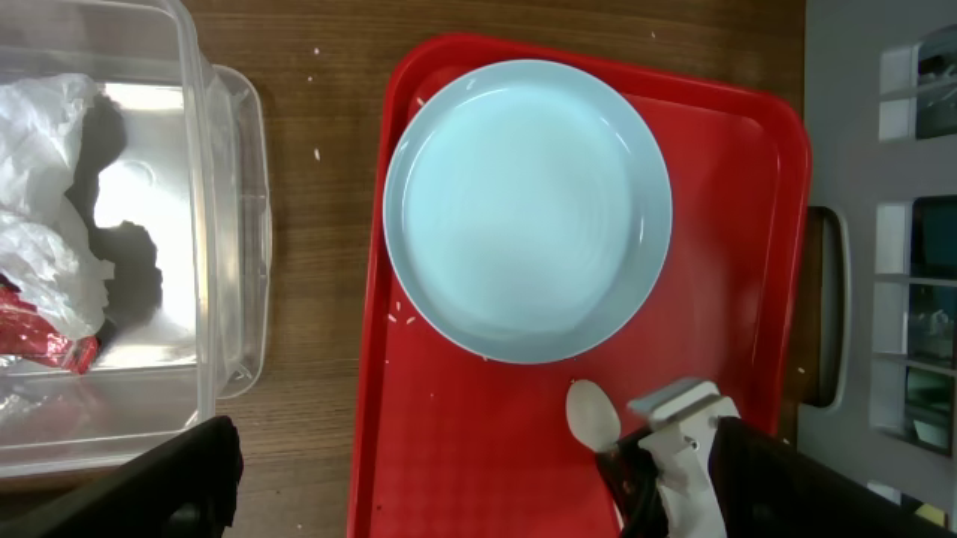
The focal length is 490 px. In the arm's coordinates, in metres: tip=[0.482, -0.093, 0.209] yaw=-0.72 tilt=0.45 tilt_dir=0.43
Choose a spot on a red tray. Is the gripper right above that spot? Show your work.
Red tray: pixel (473, 468)
Spot straight below the gripper: (410, 308)
Offset right in the image ≈ 0.042 m
Offset up in the image ≈ -0.108 m
Image right, in the arm's axes = (cos(yaw), sin(yaw)) = (cos(-0.72), sin(-0.72)) = (0.752, -0.659)
Image up, in the arm's axes = (-sin(yaw), cos(yaw)) = (0.659, 0.752)
Move = offset right × image right + offset up × image up = 0.042 × (0.752, -0.659) + (-0.108) × (0.659, 0.752) = (-0.040, -0.109) m
Target = tip + move = (0.482, -0.093) + (-0.040, -0.109) = (0.442, -0.202) m
Distance to move = √((-0.040)² + (-0.109)²) = 0.116 m
Lined up (within 0.02 m)? 0.116 ≥ 0.02, so no
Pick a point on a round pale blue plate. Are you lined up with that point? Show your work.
Round pale blue plate: pixel (527, 209)
Spot straight below the gripper: (410, 308)
Offset right in the image ≈ 0.074 m
Offset up in the image ≈ 0.064 m
Image right, in the arm's axes = (cos(yaw), sin(yaw)) = (cos(-0.72), sin(-0.72)) = (0.752, -0.659)
Image up, in the arm's axes = (-sin(yaw), cos(yaw)) = (0.659, 0.752)
Move = offset right × image right + offset up × image up = 0.074 × (0.752, -0.659) + 0.064 × (0.659, 0.752) = (0.098, -0.001) m
Target = tip + move = (0.482, -0.093) + (0.098, -0.001) = (0.580, -0.094) m
Distance to move = √(0.098² + (-0.001)²) = 0.098 m
Lined up (within 0.02 m)? 0.098 ≥ 0.02, so no
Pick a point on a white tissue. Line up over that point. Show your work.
White tissue: pixel (51, 266)
Spot straight below the gripper: (410, 308)
Offset right in the image ≈ -0.170 m
Offset up in the image ≈ 0.028 m
Image right, in the arm's axes = (cos(yaw), sin(yaw)) = (cos(-0.72), sin(-0.72)) = (0.752, -0.659)
Image up, in the arm's axes = (-sin(yaw), cos(yaw)) = (0.659, 0.752)
Move = offset right × image right + offset up × image up = -0.170 × (0.752, -0.659) + 0.028 × (0.659, 0.752) = (-0.109, 0.133) m
Target = tip + move = (0.482, -0.093) + (-0.109, 0.133) = (0.373, 0.040) m
Distance to move = √((-0.109)² + 0.133²) = 0.172 m
Lined up before moving (within 0.02 m)? 0.172 ≥ 0.02, so no
